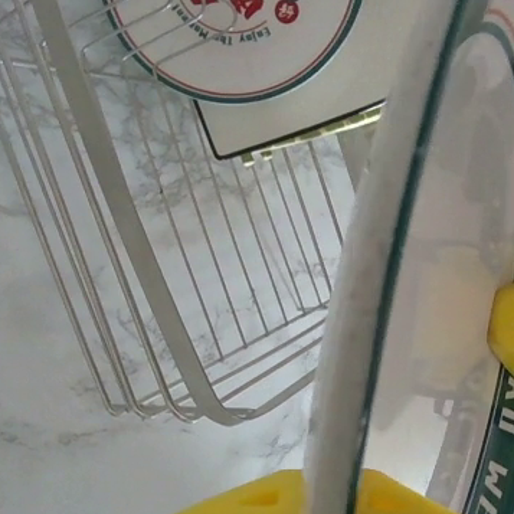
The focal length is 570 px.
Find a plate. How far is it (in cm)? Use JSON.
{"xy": [223, 43], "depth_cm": 38.9}
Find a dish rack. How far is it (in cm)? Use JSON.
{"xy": [192, 259], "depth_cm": 41.8}
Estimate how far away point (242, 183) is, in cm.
49.4
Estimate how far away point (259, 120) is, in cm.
40.8
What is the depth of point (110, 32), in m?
0.394
